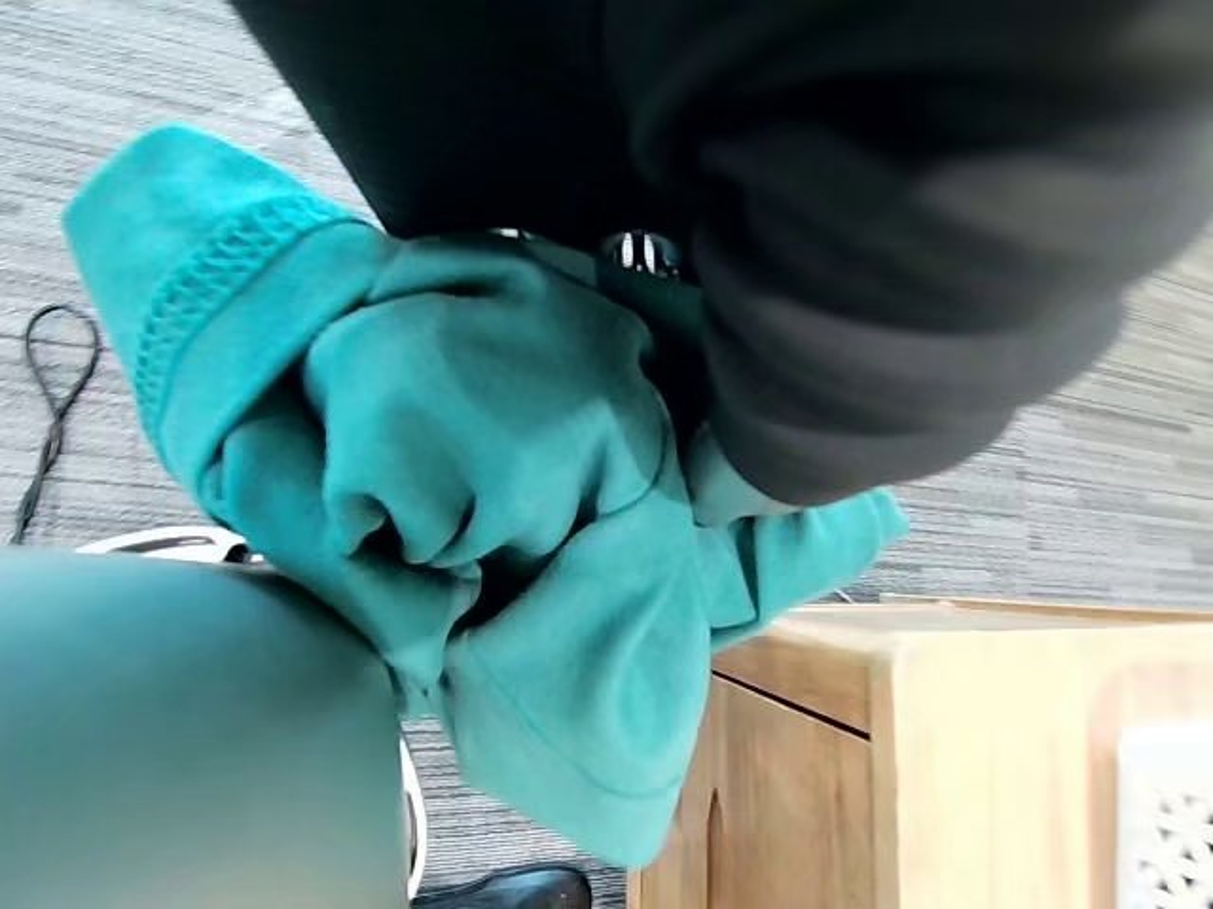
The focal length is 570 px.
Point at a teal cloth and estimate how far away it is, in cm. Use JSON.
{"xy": [427, 421], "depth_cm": 7.3}
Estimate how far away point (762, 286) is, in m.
0.064
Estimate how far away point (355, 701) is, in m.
0.087
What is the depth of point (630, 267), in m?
0.093
